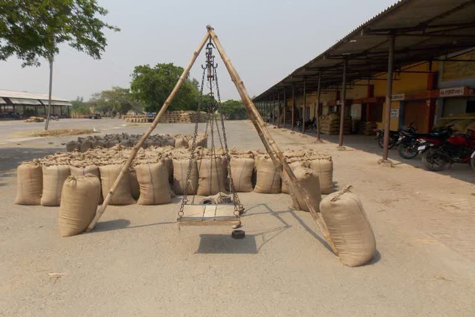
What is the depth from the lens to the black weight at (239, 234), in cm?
393.1
